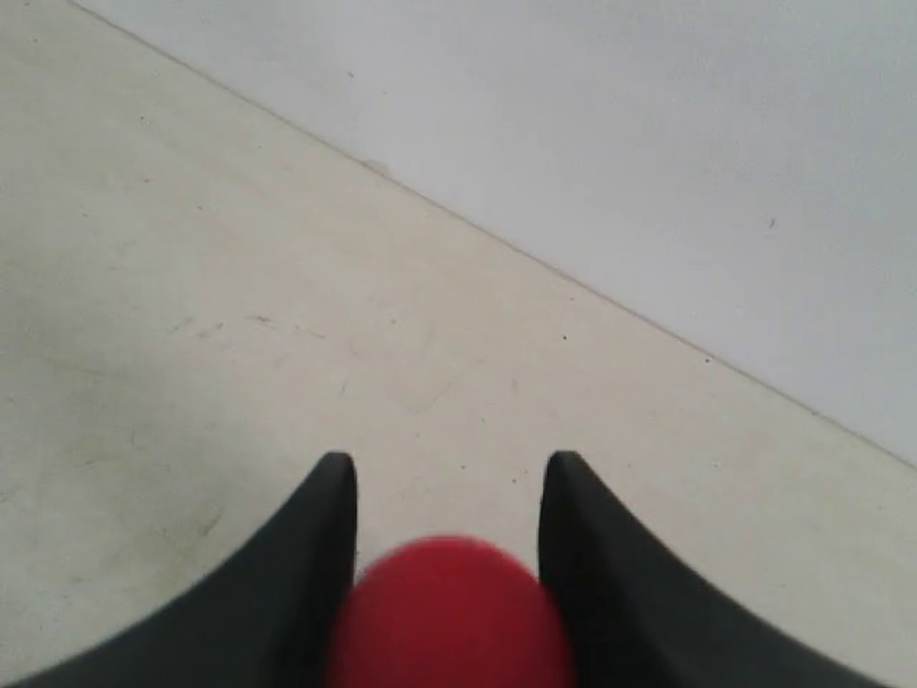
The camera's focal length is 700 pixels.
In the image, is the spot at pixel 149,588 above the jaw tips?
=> no
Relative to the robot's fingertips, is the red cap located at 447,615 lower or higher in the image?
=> lower
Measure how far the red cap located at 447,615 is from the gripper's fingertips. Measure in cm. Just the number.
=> 2.9
